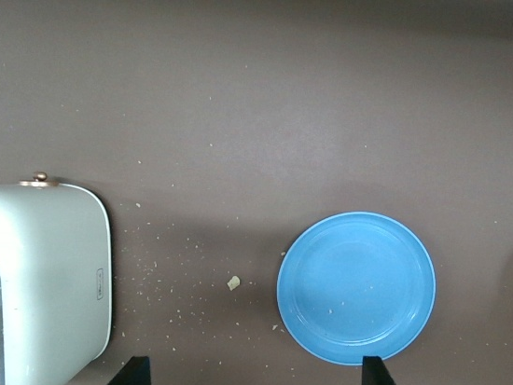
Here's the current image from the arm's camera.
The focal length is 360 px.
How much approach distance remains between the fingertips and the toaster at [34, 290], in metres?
0.155 m
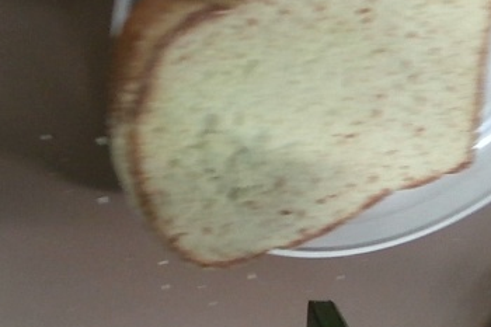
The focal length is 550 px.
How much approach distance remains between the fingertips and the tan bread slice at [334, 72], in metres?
0.014 m
